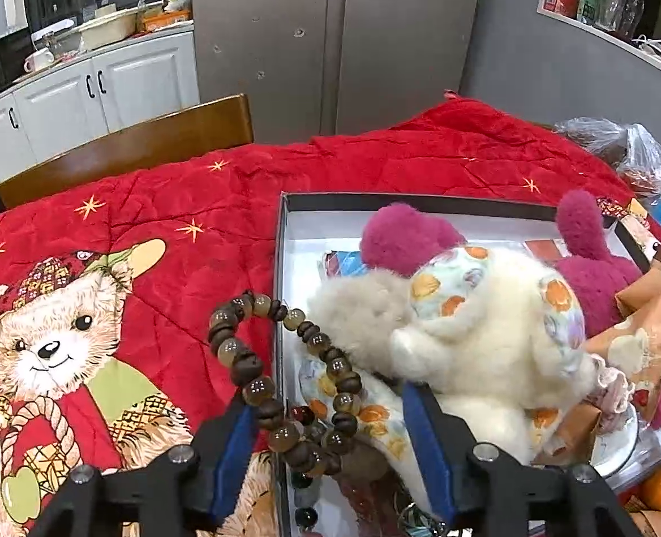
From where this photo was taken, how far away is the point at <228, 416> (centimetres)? I'd say 9.1 cm.
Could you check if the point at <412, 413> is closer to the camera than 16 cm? yes
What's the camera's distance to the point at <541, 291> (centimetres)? I'd estimate 9.4 cm.
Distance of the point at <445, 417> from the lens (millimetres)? Somewhere near 88 mm.
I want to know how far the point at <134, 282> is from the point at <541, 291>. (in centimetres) About 23.4 cm, straight-line.
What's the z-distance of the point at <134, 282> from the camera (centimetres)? I'd estimate 21.3 cm.
